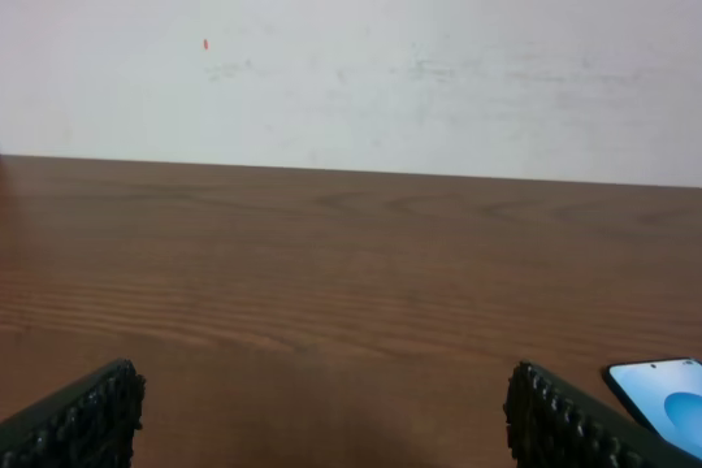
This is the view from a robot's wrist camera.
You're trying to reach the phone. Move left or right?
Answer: right
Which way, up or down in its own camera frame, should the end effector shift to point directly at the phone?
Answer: down
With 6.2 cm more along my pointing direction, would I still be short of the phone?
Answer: yes
